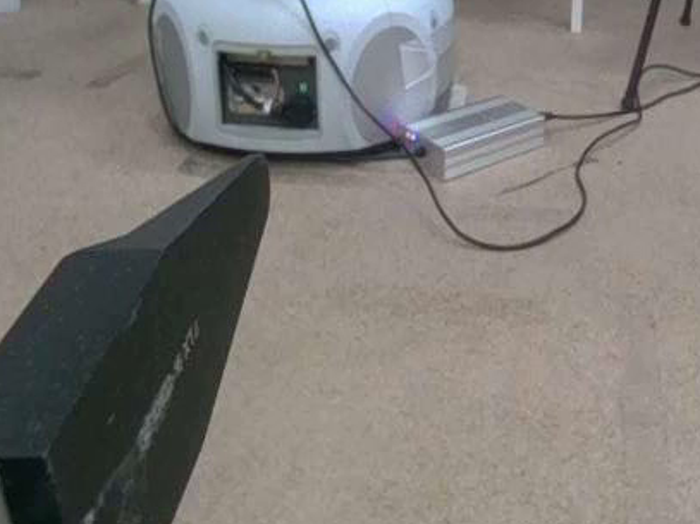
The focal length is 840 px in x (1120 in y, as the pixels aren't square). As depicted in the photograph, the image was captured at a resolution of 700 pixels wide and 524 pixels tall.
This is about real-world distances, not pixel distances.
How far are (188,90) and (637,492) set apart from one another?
0.93 meters

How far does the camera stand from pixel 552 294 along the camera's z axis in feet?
3.56

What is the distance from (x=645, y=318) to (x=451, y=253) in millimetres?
289

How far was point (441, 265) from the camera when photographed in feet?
3.81

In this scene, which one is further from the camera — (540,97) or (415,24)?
(540,97)

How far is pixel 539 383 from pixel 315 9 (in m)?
0.64

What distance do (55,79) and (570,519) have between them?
1391 millimetres

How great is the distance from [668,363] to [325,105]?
2.181 feet

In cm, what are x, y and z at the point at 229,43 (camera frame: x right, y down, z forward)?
(-18.6, -26.4, 138.9)

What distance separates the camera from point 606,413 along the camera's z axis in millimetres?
893

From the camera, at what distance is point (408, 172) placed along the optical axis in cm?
139.2

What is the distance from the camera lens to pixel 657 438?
85.0 centimetres

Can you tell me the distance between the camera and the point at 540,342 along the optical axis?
1.00 meters

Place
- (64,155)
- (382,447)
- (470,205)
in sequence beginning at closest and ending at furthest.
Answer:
(382,447)
(470,205)
(64,155)

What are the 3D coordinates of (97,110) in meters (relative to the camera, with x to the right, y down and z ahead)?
(-0.459, -0.217, 1.680)

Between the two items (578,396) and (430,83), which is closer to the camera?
(578,396)

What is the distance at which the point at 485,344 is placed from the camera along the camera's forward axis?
101.0 cm

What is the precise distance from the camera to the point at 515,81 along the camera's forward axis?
1.71 meters

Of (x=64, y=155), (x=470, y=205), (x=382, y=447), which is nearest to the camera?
(x=382, y=447)

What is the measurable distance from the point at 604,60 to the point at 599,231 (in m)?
0.67

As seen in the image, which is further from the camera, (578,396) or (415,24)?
(415,24)

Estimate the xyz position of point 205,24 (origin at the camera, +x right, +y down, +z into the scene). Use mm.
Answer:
(-226, -290, 1408)

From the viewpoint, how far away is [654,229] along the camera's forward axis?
1192mm
